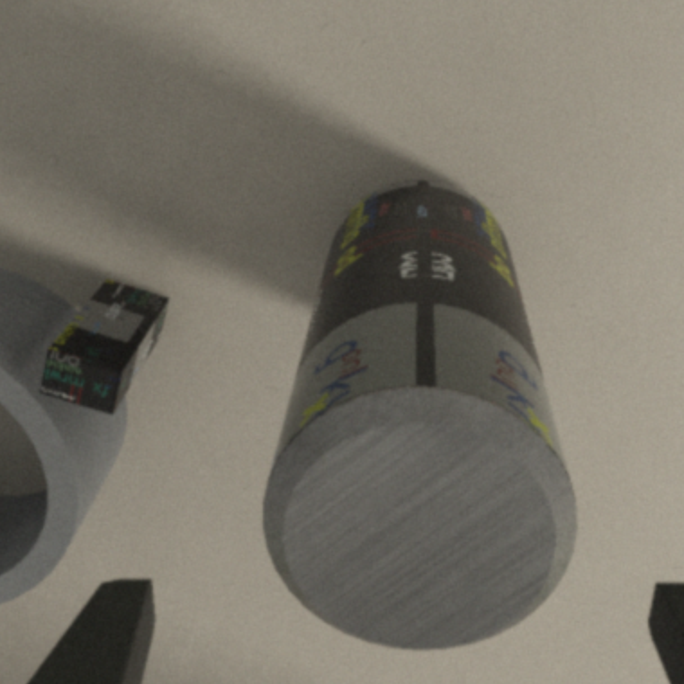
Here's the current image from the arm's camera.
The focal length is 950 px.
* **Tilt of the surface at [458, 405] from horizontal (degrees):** 45
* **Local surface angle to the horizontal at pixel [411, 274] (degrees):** 90
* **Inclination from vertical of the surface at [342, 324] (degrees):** 0
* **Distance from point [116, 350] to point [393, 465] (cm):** 12.2
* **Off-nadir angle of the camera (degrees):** 25
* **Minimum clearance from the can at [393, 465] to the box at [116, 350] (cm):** 4.9
